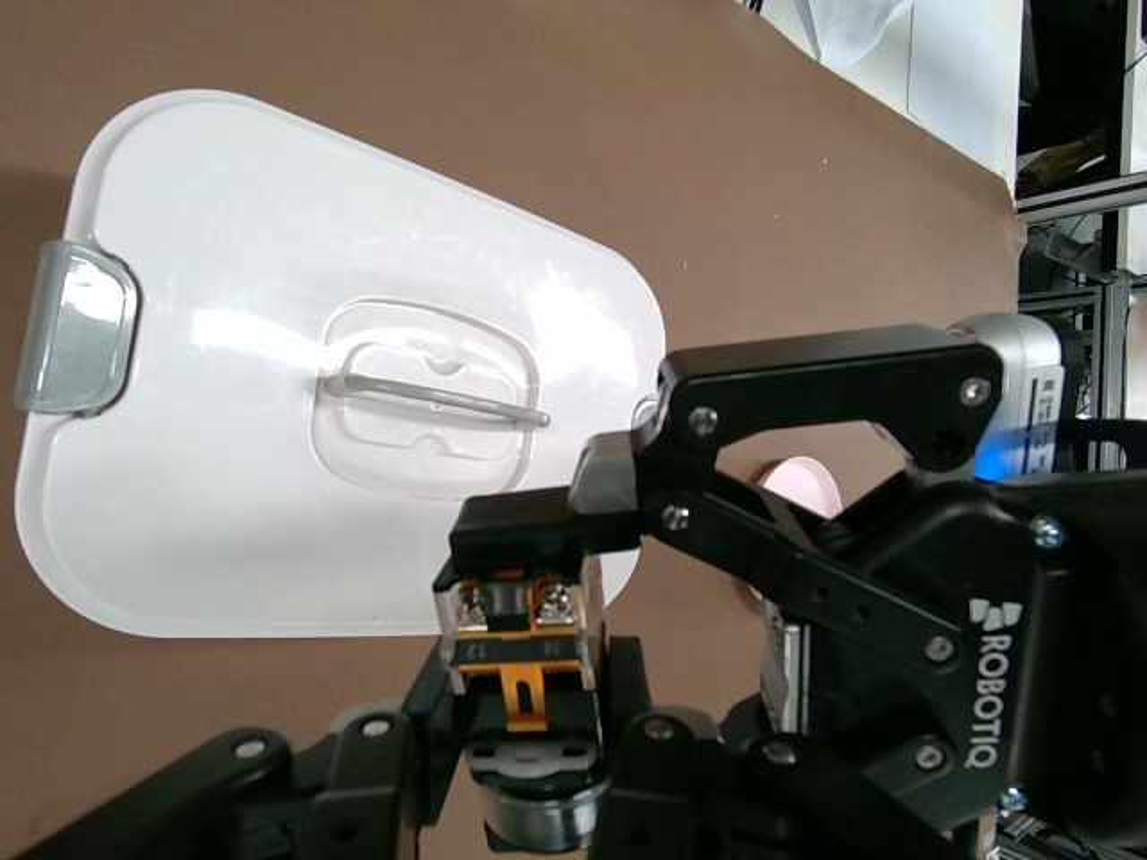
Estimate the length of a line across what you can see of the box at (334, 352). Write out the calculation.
Physical span ≈ 23.8 cm
Endpoints: (220, 636), (411, 163)
Span in the image = √((411 - 220)² + (636 - 163)²) = 510 px
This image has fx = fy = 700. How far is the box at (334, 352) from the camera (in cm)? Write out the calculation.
Distance = focal length × physical span / span in the image = 700 × 23.8 / 510 = 32.7 cm
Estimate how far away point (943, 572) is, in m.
0.125
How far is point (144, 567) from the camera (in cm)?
27.7
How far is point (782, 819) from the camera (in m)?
0.102
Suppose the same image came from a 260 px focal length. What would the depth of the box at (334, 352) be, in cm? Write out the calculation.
Distance = focal length × physical span / span in the image = 260 × 23.8 / 510 = 12.1 cm
